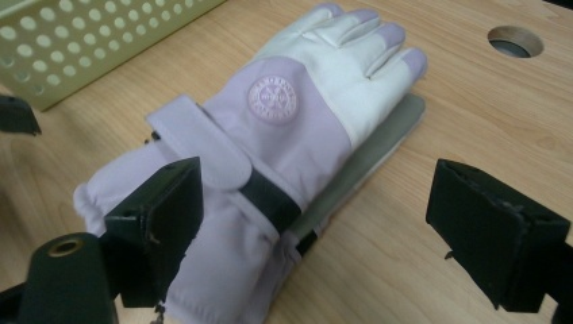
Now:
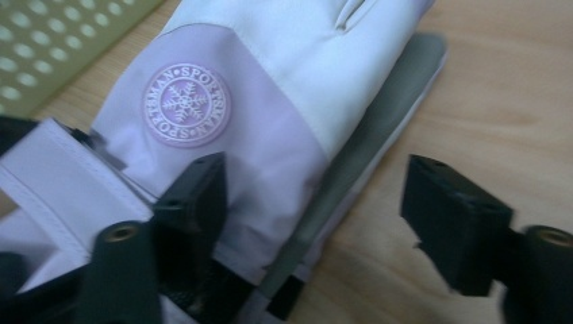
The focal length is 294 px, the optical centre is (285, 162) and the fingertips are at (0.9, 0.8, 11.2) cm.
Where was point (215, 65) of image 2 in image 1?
[292, 82]
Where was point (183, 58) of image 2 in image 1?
[276, 73]
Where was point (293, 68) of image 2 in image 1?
[337, 94]
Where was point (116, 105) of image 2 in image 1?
[226, 94]
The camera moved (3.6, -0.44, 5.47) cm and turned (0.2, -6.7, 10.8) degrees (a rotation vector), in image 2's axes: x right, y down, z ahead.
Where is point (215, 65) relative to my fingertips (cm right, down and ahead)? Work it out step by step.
Same point in image 1: (292, 82)
Lens distortion: small
With the camera's turn undone = (292, 82) rotated by (-0.2, 6.7, -10.8) degrees = (311, 79)
Shift in x = 311 − 215 = 96 px
Pixels from centre = 311 − 285 = 26 px
Depth = (focal length × move right − pixels from centre × move ahead) / shift = (294 × 3.6 − 26 × 5.47) / 96 = (1058.4 − 142.22) / 96 = 916.18 / 96 = 9.5 cm
Right of the camera = (x − centre x) × depth / focal length = (215 − 285) × 9.5 / 294 = -2.3 cm
Down from the camera = (y − centre y) × depth / focal length = (65 − 162) × 9.5 / 294 = -3.1 cm
Offset = (right, down, depth) − fingertips = (-2.3, -3.1, 9.5) − (0.9, 0.8, 11.2) = (-3.2, -3.9, -1.7) cm
Would the fingertips close on that exact spot? no
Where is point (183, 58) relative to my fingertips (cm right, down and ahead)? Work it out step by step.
Same point in image 1: (276, 73)
Lens distortion: small
With the camera's turn undone = (276, 73) rotated by (-0.2, 6.7, -10.8) degrees = (294, 74)
Shift in x = 294 − 183 = 111 px
Pixels from centre = 294 − 285 = 9 px
Depth = (focal length × move right − pixels from centre × move ahead) / shift = (294 × 3.6 − 9 × 5.47) / 111 = (1058.4 − 49.23) / 111 = 1009.17 / 111 = 9.1 cm
Right of the camera = (x − centre x) × depth / focal length = (183 − 285) × 9.1 / 294 = -3.2 cm
Down from the camera = (y − centre y) × depth / focal length = (58 − 162) × 9.1 / 294 = -3.2 cm
Offset = (right, down, depth) − fingertips = (-3.2, -3.2, 9.1) − (0.9, 0.8, 11.2) = (-4.1, -4.0, -2.1) cm
Would the fingertips close on that exact spot? no
